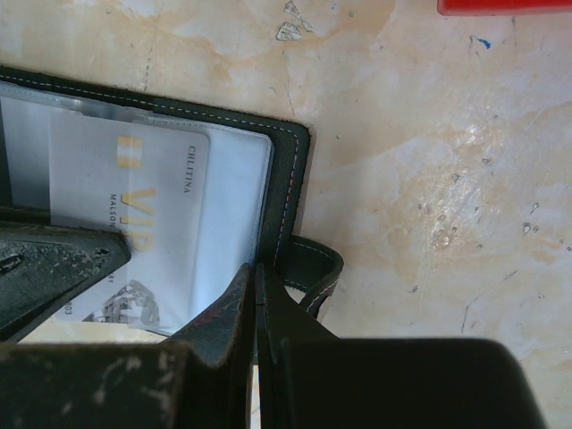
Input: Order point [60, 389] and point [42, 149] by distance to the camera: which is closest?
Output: Point [60, 389]
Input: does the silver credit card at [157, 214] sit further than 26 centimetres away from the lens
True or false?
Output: False
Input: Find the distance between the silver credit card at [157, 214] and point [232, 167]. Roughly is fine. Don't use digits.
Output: Four centimetres
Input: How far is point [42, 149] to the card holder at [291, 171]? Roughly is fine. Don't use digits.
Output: Ten centimetres
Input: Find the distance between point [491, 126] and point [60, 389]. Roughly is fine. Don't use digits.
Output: Thirteen centimetres
